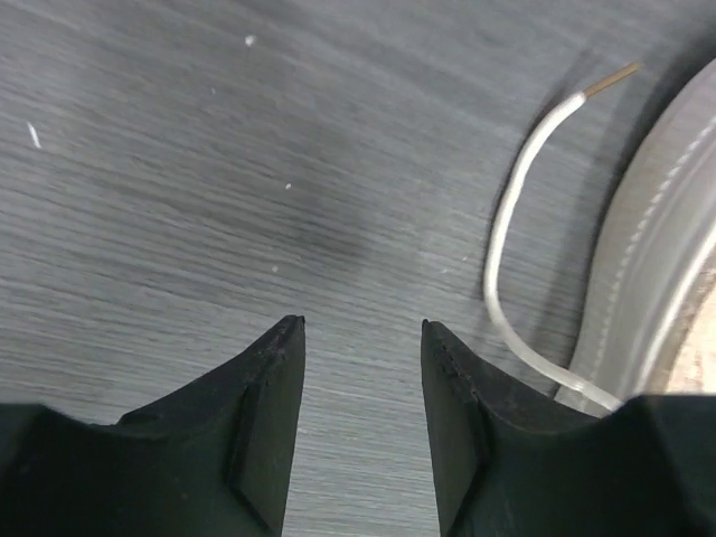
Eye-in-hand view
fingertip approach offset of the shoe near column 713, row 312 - 0.9 centimetres
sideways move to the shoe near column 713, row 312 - right by 11.7 centimetres
